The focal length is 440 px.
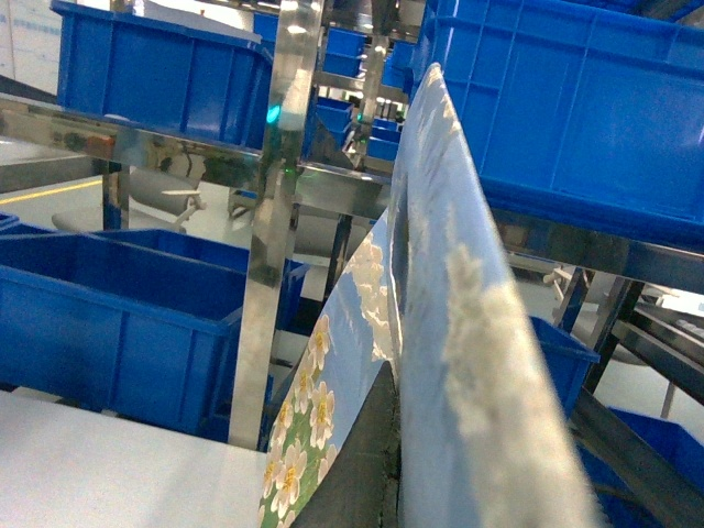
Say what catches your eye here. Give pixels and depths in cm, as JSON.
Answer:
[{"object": "flower gift bag", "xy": [440, 329], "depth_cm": 7.5}]

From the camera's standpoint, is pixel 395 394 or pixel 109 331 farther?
pixel 109 331

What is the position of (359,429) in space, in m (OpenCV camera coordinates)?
(0.001, 0.026, 0.075)

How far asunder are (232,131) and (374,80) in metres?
0.51

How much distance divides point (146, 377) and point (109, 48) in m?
0.52

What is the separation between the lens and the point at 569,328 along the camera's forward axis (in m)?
1.16

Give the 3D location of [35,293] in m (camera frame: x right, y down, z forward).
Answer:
(-0.428, 0.024, 0.595)

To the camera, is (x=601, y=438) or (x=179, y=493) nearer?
(x=179, y=493)

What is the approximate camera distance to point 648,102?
377mm

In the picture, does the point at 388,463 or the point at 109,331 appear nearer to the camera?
the point at 388,463

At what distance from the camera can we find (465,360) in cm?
6.4

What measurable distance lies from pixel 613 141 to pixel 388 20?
0.73 meters

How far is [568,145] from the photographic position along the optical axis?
38.6 cm

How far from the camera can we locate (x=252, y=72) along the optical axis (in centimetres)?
69.0

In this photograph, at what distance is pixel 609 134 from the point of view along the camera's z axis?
38.3 cm

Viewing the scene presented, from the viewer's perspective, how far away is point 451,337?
0.07 m

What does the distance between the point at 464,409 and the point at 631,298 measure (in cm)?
126.8

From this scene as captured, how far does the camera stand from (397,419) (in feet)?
0.26
